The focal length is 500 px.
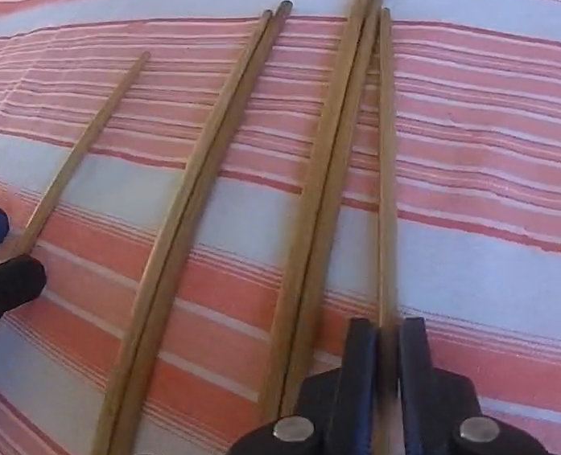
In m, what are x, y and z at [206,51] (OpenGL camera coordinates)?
(-0.036, 0.078, -0.212)

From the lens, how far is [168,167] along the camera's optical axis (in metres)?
0.184

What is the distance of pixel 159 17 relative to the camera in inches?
9.52

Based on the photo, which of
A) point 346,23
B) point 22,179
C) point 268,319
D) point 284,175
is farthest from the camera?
point 22,179

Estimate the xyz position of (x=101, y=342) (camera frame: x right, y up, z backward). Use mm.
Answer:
(-61, -38, -157)

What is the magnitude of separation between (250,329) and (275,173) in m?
0.053

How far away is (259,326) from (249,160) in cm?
5.9

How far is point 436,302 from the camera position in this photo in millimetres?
126

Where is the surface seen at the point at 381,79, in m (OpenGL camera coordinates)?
(0.035, 0.052, -0.166)

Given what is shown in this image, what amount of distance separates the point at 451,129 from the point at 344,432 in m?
0.106

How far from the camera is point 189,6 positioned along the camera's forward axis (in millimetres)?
237

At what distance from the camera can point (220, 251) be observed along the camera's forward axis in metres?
0.157

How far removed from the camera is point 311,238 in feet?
0.479

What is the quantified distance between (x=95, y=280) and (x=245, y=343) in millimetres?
67

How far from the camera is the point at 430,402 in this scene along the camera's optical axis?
85mm

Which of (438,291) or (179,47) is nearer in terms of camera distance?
(438,291)

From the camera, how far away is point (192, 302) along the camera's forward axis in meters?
0.151

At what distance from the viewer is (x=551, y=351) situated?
0.109 meters

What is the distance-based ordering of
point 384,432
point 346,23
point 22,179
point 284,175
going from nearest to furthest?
point 384,432 < point 284,175 < point 346,23 < point 22,179

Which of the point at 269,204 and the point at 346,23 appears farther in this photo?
the point at 346,23

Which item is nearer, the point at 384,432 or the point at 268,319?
the point at 384,432

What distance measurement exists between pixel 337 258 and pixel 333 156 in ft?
0.115

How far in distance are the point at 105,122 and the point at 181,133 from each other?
0.160 ft
